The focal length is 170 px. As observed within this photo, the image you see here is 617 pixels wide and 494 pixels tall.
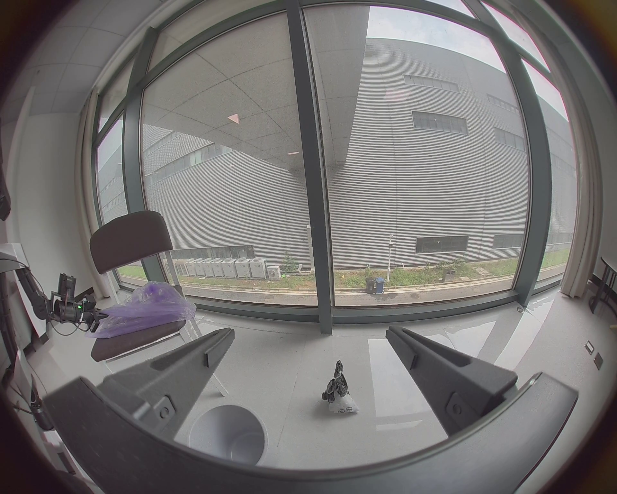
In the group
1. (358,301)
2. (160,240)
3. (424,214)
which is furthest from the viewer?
(358,301)

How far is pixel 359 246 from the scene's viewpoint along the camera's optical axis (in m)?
0.825

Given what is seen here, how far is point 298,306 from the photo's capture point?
102.5 cm

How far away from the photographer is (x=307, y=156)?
61.1cm

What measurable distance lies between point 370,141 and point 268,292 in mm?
1015

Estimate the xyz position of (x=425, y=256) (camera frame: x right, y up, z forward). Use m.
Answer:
(0.617, -0.048, 0.764)

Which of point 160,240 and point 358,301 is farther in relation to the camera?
point 358,301

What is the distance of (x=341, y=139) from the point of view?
2.244ft

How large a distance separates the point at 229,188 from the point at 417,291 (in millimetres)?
1223

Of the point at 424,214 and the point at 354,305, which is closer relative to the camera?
the point at 424,214

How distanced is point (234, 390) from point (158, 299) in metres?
0.501

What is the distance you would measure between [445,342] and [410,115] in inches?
44.01

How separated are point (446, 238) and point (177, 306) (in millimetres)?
1188

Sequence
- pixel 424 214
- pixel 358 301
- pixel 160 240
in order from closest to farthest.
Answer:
pixel 160 240, pixel 424 214, pixel 358 301

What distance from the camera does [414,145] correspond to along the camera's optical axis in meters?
0.621

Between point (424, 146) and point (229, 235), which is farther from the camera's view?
point (229, 235)

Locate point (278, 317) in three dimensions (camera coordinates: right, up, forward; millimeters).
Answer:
(-180, -437, 999)

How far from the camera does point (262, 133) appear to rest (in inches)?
29.19

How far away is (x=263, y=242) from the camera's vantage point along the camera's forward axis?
0.936 metres

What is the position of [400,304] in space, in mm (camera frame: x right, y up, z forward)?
(543, -331, 873)

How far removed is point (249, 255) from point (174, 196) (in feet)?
2.429

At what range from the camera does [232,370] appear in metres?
0.664

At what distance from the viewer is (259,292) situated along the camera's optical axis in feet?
3.452
